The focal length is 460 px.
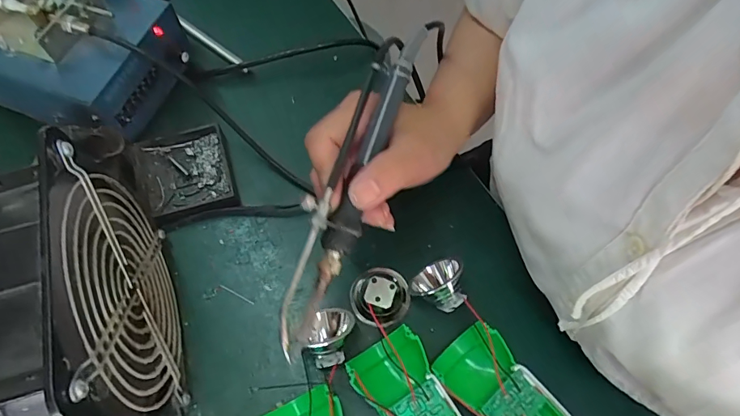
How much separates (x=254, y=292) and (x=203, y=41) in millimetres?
209

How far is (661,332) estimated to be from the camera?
22.4 centimetres

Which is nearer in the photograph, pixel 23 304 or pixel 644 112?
pixel 23 304

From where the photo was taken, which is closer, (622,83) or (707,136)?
(707,136)

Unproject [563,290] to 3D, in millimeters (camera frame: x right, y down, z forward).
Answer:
(118, 50, 279)

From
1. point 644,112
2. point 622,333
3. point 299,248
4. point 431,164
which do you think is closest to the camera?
point 644,112

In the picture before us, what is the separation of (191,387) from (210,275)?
0.08 meters

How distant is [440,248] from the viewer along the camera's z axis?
36.3cm

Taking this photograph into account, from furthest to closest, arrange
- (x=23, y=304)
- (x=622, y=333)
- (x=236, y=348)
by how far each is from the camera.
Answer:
(x=236, y=348) → (x=622, y=333) → (x=23, y=304)

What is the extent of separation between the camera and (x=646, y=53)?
0.694ft

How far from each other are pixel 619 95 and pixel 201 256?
298 mm

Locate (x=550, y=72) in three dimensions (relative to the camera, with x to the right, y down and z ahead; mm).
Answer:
(101, -76, 254)

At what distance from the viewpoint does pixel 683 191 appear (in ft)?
0.65

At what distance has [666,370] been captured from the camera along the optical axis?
0.23 metres

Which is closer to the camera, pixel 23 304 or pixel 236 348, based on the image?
pixel 23 304

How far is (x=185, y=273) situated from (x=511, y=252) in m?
0.26

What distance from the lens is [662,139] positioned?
8.13 inches

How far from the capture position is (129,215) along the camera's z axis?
27.8cm

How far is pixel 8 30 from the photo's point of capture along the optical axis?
314 millimetres

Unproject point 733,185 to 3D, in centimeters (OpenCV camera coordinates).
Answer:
(14.7, -0.9, 18.4)

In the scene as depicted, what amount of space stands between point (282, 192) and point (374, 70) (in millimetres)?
142

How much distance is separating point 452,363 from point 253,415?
0.460 ft

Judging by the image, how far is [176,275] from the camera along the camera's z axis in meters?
0.34
